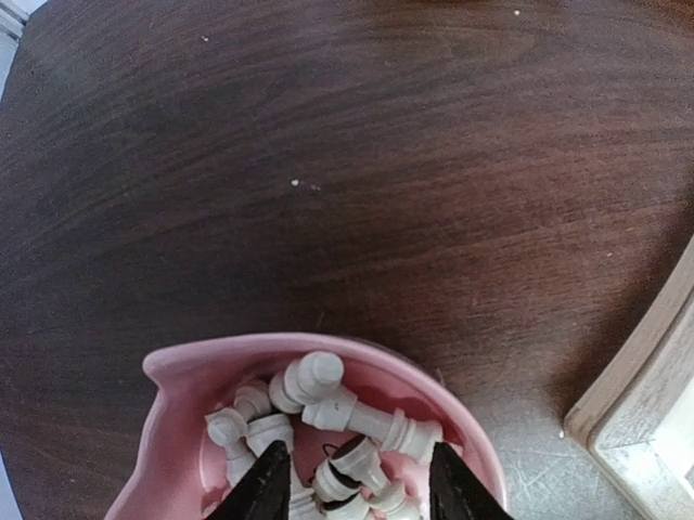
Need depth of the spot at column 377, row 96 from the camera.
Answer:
roughly 14.7 cm
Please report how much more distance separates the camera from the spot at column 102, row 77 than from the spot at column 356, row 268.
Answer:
roughly 3.3 cm
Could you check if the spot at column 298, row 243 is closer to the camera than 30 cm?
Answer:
yes
